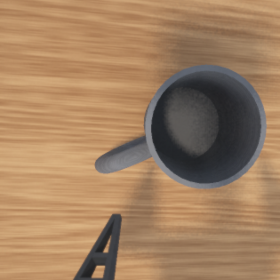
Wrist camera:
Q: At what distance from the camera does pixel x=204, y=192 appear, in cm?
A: approx. 25.7 cm
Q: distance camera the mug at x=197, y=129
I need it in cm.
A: approx. 24.9 cm
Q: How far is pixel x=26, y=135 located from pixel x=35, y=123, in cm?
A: approx. 1.1 cm
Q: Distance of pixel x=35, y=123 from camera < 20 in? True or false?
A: true
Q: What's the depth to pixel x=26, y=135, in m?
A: approx. 0.255 m
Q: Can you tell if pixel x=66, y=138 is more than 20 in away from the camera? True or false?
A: false
